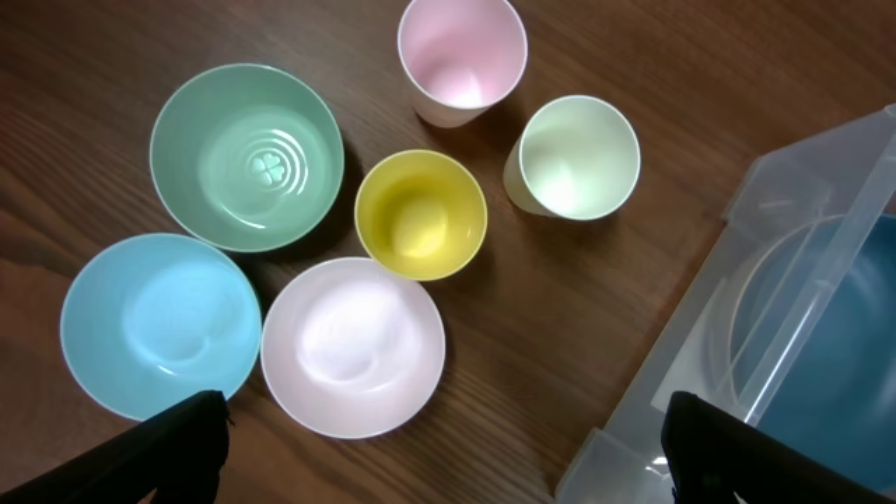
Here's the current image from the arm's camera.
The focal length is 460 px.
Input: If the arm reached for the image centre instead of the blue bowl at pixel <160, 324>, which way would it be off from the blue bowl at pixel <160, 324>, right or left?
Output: right
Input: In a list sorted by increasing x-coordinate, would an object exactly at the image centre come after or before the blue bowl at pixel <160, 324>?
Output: after
